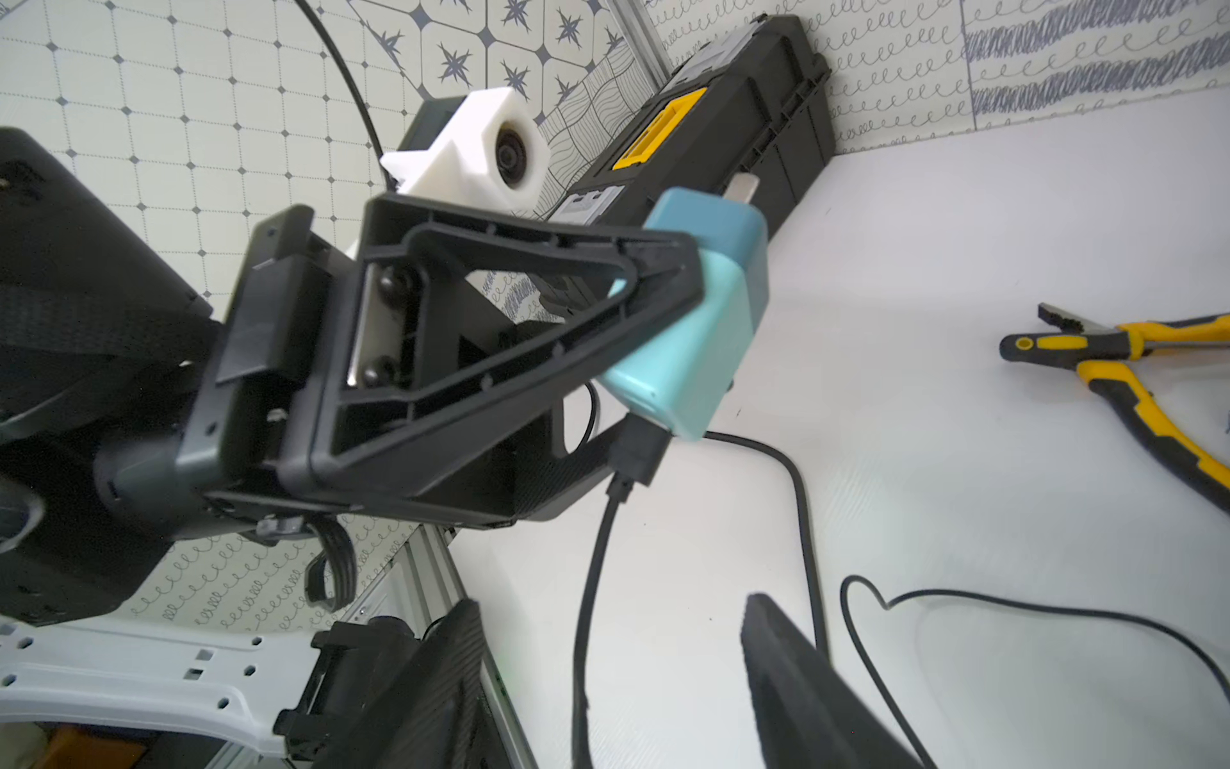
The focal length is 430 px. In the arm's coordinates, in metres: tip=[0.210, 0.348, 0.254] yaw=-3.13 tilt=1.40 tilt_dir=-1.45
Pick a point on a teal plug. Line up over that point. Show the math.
Teal plug: at (672, 380)
Where the gripper would land: below the image
Error right in the image: about 0.035 m
Error up in the image: about 0.025 m
Image right, in the arm's axes = (cos(yaw), sin(yaw)) = (cos(-3.13), sin(-3.13)) = (-1.000, -0.012)
Image up, in the arm's axes = (-sin(yaw), cos(yaw)) = (0.012, -1.000)
Move = error right * image right + error up * image up = 0.035 * (-1.000, -0.012) + 0.025 * (0.012, -1.000) = (-0.035, -0.025) m
New position = tip + move = (0.210, 0.348) + (-0.035, -0.025) = (0.175, 0.323) m
Length of the move = sqrt((-0.035)^2 + (-0.025)^2) = 0.043 m
Lined up already (within 0.02 m)? 0.043 >= 0.02, so no
